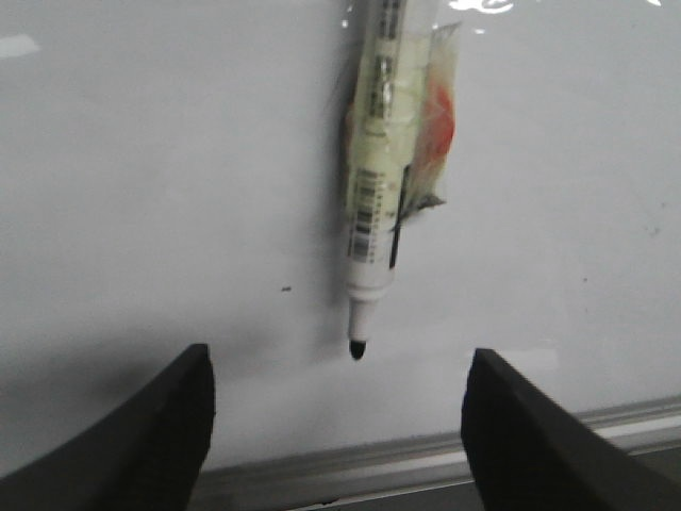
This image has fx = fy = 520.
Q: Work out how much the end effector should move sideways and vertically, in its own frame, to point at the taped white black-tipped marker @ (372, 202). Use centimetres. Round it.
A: 1 centimetre to the right and 3 centimetres up
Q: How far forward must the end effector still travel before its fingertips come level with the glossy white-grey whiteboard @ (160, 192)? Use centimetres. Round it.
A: 5 centimetres
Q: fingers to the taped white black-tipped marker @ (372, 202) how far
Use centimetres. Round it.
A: 4 centimetres
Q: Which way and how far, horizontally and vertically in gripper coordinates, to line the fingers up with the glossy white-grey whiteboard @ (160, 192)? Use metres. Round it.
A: 0.05 metres to the left, 0.03 metres up
